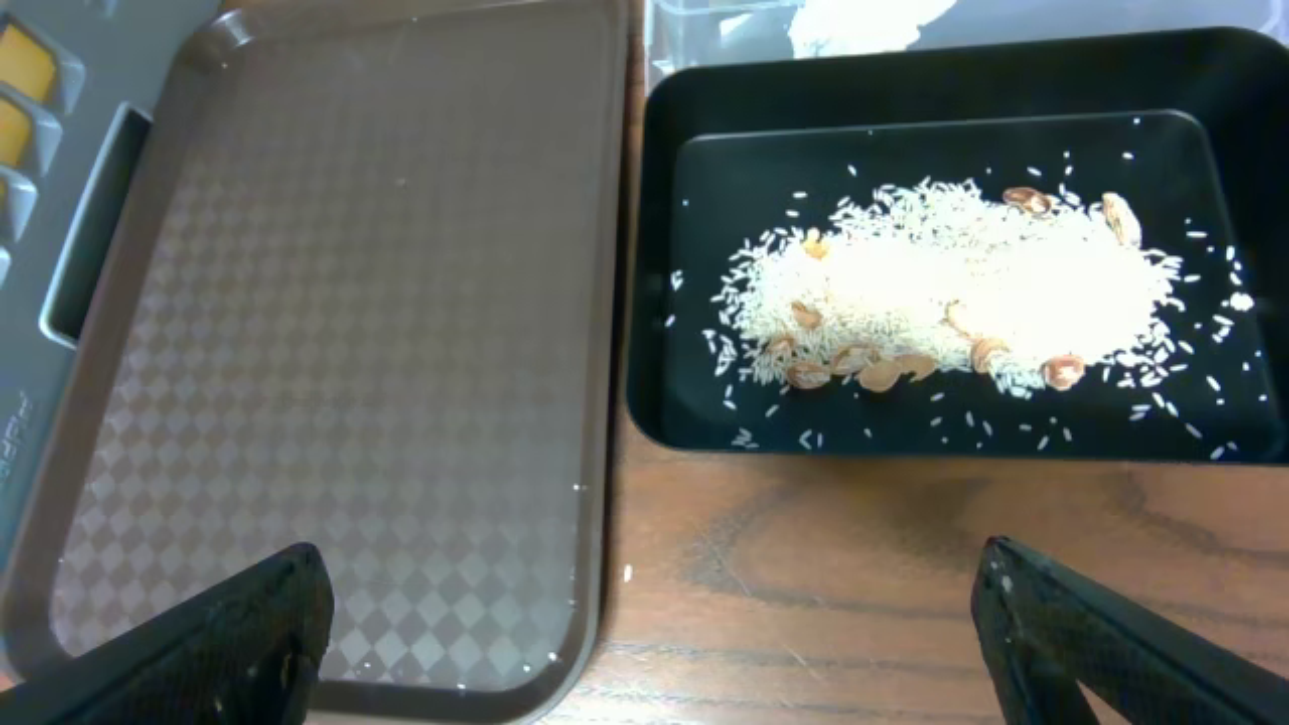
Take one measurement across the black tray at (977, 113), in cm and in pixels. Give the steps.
True size ≈ 27.3 cm
Edges: (639, 244), (1273, 244)
Apparent size = 1273 − 639 = 634 px
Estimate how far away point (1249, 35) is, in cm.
26.7
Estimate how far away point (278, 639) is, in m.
0.082
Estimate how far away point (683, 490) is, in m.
0.293
